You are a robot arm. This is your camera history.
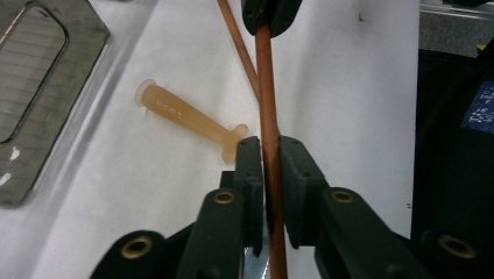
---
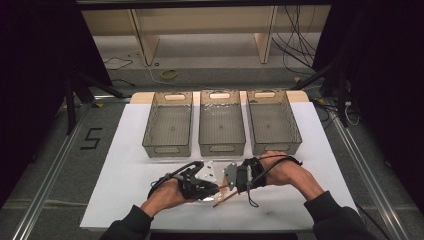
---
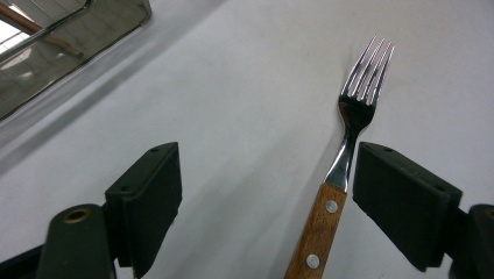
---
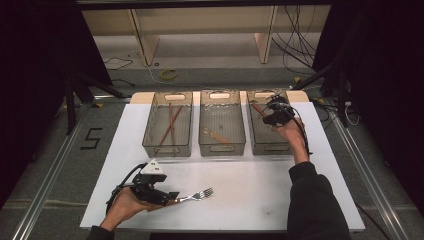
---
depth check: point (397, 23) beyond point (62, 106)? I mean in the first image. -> yes
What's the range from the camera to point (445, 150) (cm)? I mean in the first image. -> The camera is separated from point (445, 150) by 19.1 cm.
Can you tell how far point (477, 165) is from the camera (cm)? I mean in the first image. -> Point (477, 165) appears at a camera distance of 17.6 cm.
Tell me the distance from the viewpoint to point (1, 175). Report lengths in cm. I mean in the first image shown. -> Measured from the camera, point (1, 175) is 14.5 cm away.
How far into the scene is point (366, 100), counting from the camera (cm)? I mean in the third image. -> Point (366, 100) has a depth from the camera of 16.4 cm.
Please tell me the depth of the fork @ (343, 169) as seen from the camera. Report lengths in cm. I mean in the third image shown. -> The camera's distance to the fork @ (343, 169) comes out to 14.0 cm.
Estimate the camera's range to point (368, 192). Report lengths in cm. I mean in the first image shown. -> Measured from the camera, point (368, 192) is 15.9 cm away.
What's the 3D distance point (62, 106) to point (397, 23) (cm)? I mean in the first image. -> The segment joining point (62, 106) and point (397, 23) has a length of 26.2 cm.
